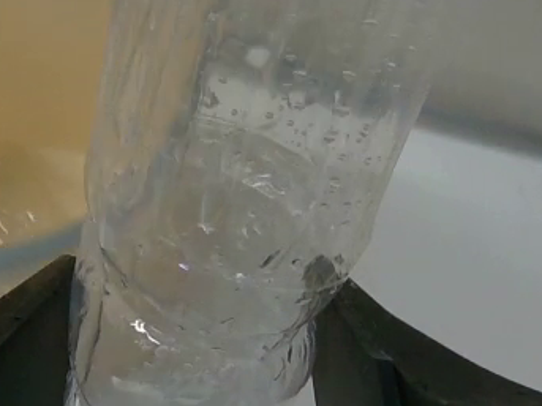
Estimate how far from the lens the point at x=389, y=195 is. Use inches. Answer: approx. 23.1 in
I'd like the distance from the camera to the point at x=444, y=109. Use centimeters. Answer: approx. 63.8 cm
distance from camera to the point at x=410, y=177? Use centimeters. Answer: approx. 59.8 cm
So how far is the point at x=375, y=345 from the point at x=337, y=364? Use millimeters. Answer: approx. 18 mm
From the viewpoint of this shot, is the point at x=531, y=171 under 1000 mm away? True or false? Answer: true
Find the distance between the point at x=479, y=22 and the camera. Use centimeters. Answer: approx. 53.6 cm
